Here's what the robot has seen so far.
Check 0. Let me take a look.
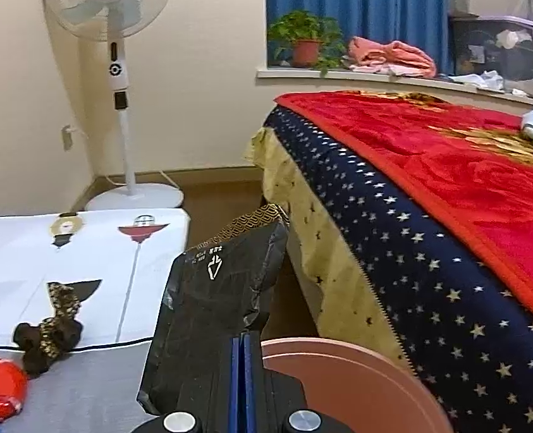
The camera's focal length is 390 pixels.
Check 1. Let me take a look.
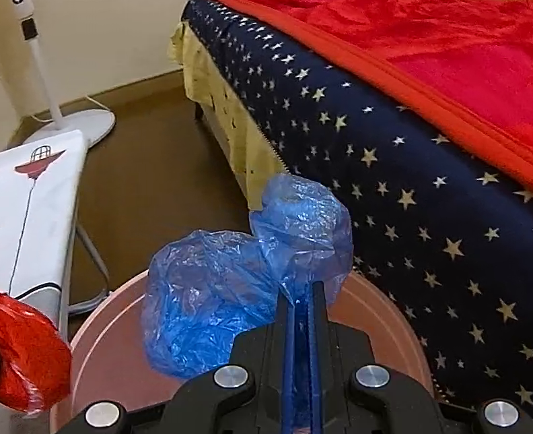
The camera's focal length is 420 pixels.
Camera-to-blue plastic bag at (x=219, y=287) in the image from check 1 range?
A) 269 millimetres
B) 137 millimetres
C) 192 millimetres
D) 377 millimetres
B)

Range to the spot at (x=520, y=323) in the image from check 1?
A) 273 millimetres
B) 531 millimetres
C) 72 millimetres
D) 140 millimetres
D)

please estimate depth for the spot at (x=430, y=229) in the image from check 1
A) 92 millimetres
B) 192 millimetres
B)

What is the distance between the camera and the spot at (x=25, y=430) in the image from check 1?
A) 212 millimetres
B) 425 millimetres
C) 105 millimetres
A)

